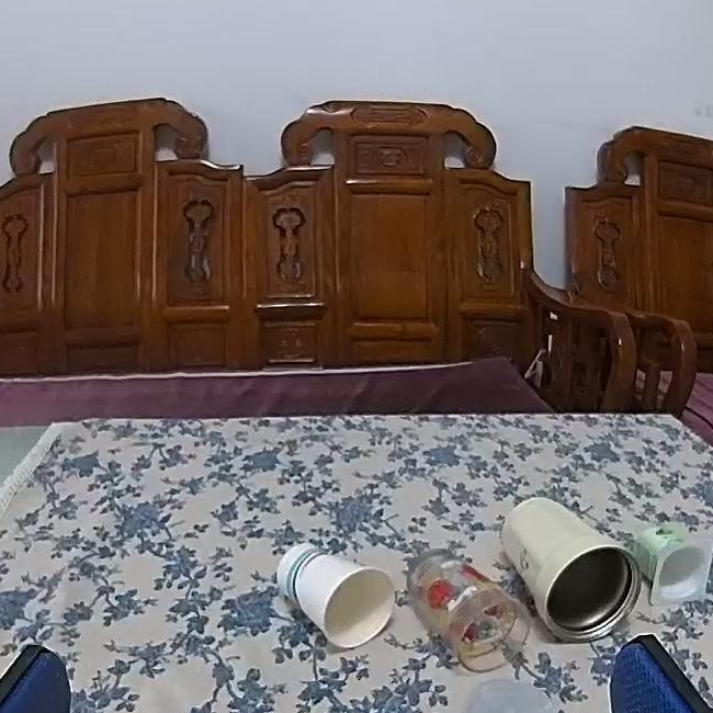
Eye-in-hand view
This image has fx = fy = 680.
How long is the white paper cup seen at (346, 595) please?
~100 millimeters

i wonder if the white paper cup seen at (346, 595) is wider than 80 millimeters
no

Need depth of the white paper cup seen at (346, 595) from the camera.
~522 millimeters

